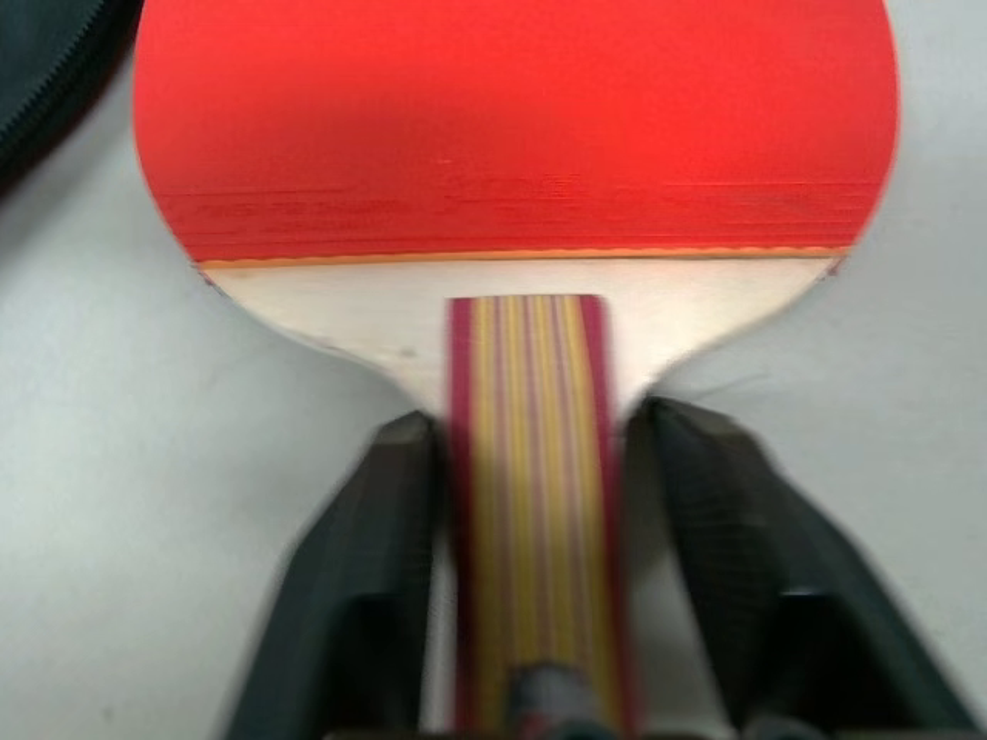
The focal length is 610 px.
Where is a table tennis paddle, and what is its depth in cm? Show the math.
Location: (361, 162)
Edges: (159, 207), (873, 207)
Apparent span = 873 - 159 = 714 px
Physical span: about 12.4 cm
Distance from the camera = focal length * physical span / apparent span = 610 * 12.4 / 714 = 10.6 cm
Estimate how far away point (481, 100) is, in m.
0.106
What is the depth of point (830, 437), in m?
0.104
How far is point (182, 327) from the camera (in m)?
0.115
